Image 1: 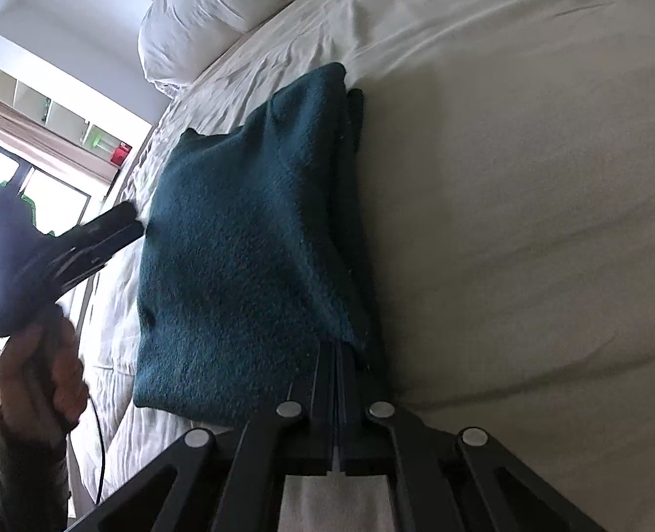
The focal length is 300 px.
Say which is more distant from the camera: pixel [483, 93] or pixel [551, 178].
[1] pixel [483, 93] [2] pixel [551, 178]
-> 1
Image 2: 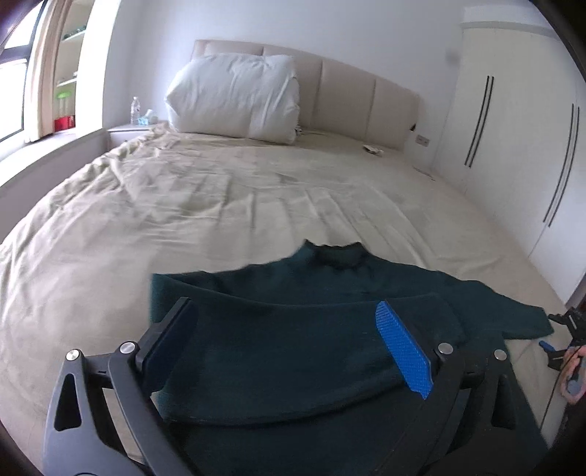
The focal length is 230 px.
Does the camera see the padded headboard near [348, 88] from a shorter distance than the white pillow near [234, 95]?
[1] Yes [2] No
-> 2
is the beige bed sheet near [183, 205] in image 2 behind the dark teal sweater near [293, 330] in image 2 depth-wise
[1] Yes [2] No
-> 1
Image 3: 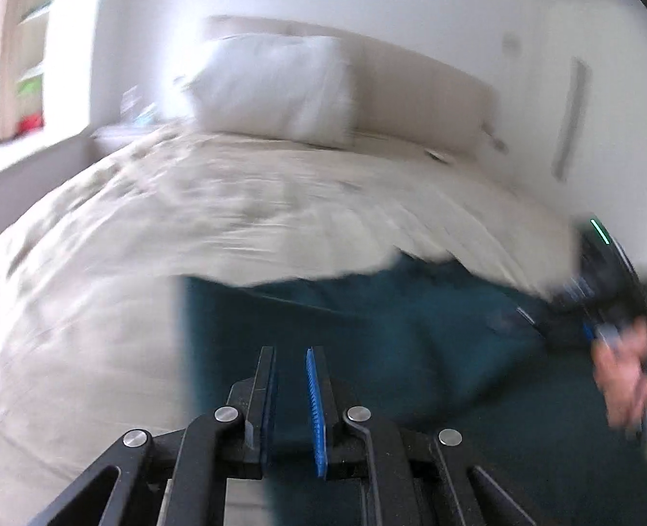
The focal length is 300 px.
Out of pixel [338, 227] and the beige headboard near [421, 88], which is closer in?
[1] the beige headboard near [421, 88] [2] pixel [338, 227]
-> 2
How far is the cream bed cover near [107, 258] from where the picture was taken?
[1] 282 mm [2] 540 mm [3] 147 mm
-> 1
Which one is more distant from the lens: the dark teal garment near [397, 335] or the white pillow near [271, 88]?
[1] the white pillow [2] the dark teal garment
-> 1
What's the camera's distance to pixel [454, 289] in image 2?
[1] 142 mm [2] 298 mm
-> 2
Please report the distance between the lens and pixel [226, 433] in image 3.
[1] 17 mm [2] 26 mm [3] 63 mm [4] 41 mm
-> 3
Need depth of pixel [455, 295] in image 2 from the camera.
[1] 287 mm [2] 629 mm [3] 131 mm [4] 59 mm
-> 1
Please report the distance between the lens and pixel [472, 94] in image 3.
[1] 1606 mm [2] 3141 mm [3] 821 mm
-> 1
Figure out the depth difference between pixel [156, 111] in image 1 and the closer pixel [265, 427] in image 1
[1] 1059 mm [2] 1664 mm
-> 2
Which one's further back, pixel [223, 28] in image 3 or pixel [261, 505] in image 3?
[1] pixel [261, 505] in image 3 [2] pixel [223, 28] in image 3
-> 2
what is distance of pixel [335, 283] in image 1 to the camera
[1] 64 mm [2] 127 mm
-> 2
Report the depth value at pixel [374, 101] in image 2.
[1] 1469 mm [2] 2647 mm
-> 1
